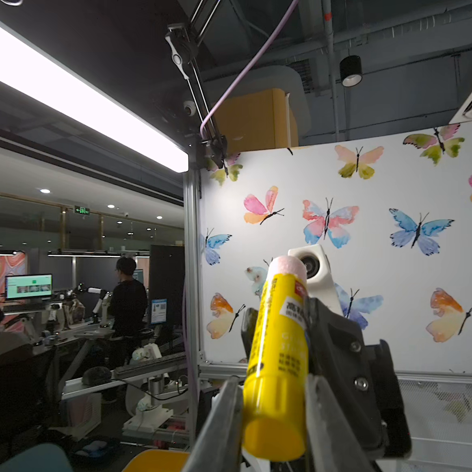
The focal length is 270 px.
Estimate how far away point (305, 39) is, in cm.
219.4
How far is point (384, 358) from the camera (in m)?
0.171
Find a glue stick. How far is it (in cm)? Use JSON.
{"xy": [278, 368], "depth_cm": 9.9}
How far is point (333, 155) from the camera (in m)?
0.722
